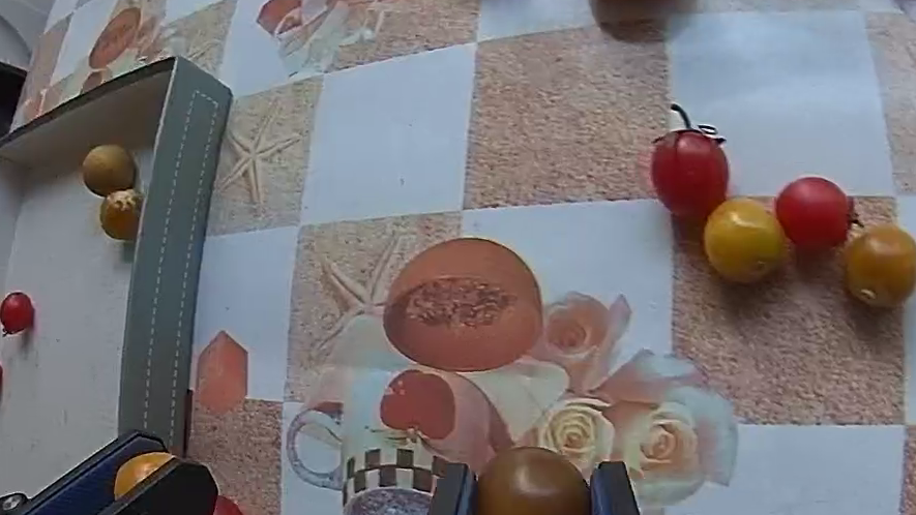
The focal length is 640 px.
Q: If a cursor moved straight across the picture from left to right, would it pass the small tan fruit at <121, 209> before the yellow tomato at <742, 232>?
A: Yes.
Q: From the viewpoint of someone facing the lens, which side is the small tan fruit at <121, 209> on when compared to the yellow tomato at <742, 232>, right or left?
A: Right.
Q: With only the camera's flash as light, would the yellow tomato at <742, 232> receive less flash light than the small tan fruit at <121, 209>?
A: No.
